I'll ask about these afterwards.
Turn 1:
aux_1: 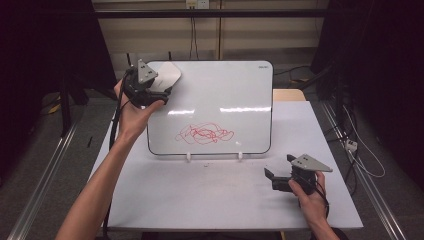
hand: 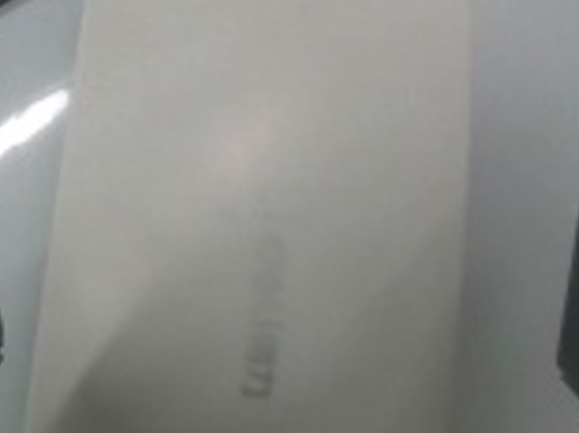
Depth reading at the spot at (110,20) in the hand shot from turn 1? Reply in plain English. The depth is 12.3 cm.
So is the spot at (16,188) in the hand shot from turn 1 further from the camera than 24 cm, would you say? no
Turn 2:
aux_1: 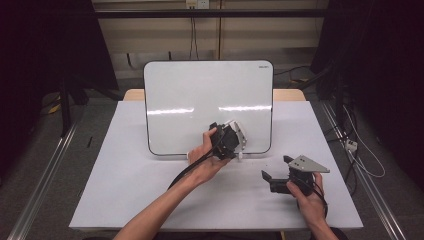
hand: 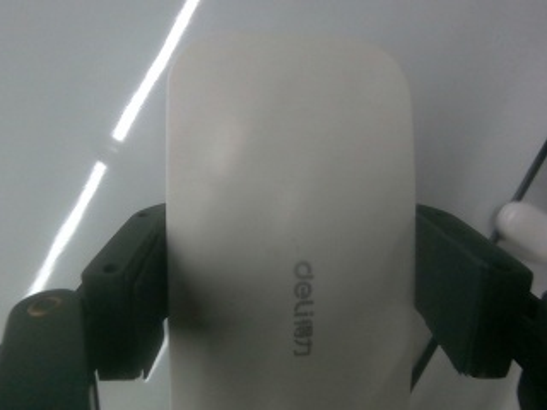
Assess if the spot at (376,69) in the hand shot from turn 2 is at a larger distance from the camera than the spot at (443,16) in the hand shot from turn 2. no
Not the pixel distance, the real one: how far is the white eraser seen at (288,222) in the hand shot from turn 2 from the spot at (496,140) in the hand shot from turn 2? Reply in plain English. They're about 8.5 cm apart.
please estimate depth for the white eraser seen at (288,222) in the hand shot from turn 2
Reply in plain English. Roughly 8.7 cm.
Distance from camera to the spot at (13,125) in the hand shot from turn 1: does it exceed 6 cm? yes
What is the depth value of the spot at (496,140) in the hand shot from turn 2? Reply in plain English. Depth: 12.7 cm.
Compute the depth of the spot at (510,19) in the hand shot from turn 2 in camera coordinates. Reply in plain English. 12.4 cm, roughly.
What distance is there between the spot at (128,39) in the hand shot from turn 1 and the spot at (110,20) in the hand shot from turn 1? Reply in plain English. Somewhere around 0.4 cm.
